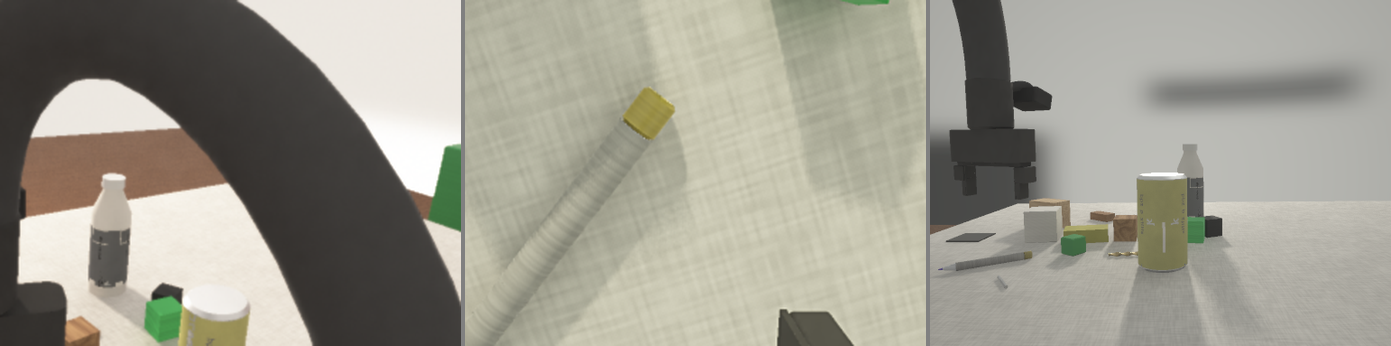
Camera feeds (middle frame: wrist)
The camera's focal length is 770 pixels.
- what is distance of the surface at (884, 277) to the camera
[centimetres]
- ~24 centimetres
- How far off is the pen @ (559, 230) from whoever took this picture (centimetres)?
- ~21 centimetres
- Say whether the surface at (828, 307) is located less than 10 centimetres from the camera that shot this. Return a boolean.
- false
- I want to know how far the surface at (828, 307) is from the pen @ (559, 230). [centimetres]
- ~8 centimetres
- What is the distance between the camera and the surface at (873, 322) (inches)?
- ~9 inches
